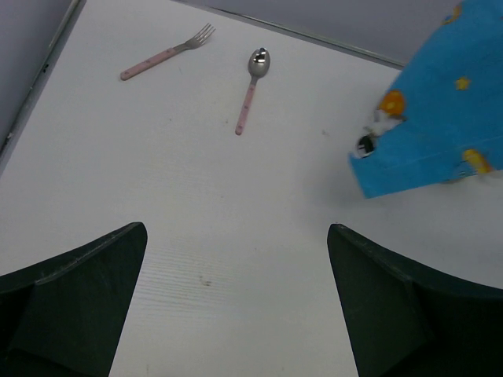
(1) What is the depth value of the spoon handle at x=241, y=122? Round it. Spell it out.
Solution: Fifty-three centimetres.
